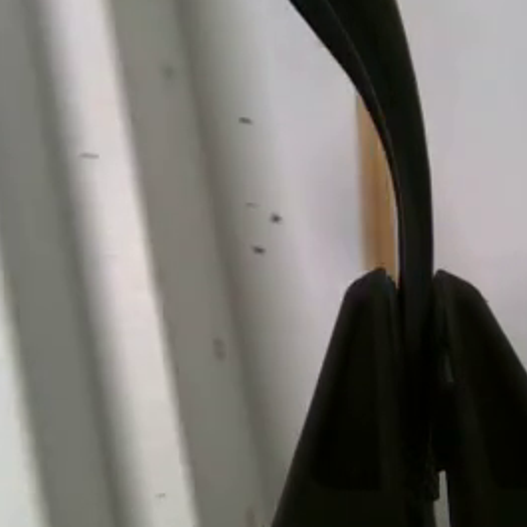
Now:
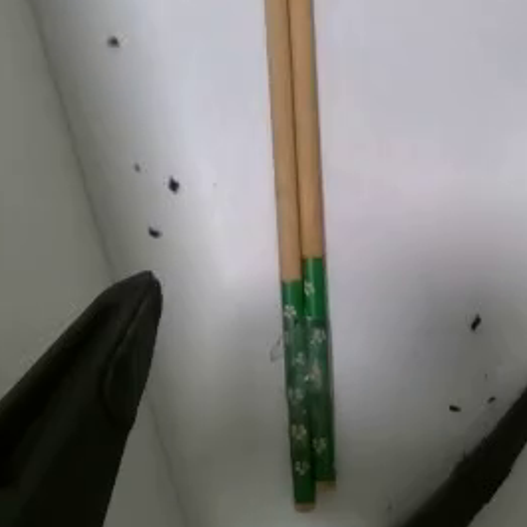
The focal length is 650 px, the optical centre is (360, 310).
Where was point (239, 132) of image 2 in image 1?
[324, 184]
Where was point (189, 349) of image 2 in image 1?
[276, 333]
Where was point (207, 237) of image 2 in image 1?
[296, 255]
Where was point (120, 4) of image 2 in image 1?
[251, 96]
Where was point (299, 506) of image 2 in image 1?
hidden
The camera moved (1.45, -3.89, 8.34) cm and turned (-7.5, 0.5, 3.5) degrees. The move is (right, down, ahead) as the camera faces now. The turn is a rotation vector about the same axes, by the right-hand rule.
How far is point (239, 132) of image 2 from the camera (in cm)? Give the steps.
Match in image 1: (324, 184)
Lens distortion: small
With the camera's turn undone = (324, 184) rotated by (7.5, -0.5, -3.5) degrees = (306, 96)
Parallax in x = 306 - 239 = 67 px
Pixels from centre = 306 - 360 = -54 px
Depth = (focal length × move right - pixels from centre × move ahead) / parallax = (650 × 1.45 - (-54) × 8.34) / 67 = (942.5 - (-450.36)) / 67 = 1392.86 / 67 = 20.8 cm
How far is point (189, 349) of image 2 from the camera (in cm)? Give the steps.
Match in image 1: (276, 333)
Lens distortion: small
With the camera's turn undone = (276, 333) rotated by (7.5, -0.5, -3.5) degrees = (269, 253)
Parallax in y = 253 - 349 = -96 px
Pixels from centre = 253 - 310 = -57 px
Depth = (focal length × move down - pixels from centre × move ahead) / parallax = (650 × (-3.89) - (-57) × 8.34) / (-96) = (-2528.5 - (-475.38)) / (-96) = -2053.12 / (-96) = 21.4 cm
